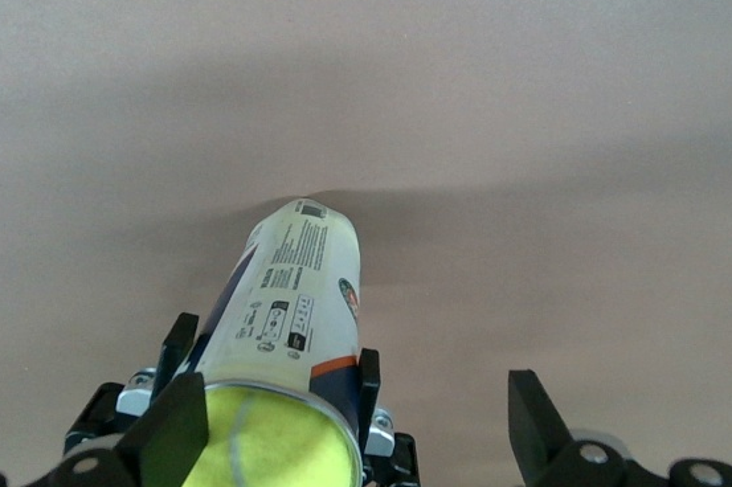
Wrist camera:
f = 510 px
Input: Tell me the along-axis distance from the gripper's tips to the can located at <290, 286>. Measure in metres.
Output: Roughly 0.059 m.
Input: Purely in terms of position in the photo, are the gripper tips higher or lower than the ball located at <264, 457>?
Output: The gripper tips are higher in the photo.
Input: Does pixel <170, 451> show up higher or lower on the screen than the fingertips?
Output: Pixel <170, 451> is lower in the photo.
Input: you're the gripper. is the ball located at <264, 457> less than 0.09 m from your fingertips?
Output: Yes
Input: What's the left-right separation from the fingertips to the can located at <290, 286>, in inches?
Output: 1.3 in to the left or so.
